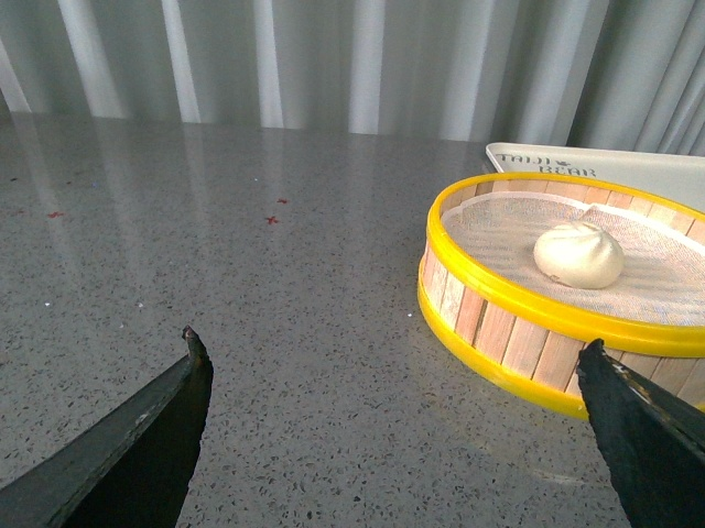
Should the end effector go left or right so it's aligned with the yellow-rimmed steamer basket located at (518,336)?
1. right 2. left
1. right
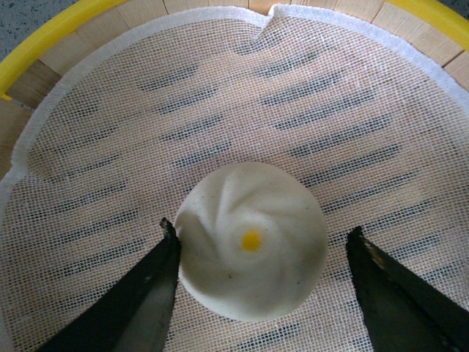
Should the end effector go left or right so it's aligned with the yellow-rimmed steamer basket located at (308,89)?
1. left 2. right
2. right
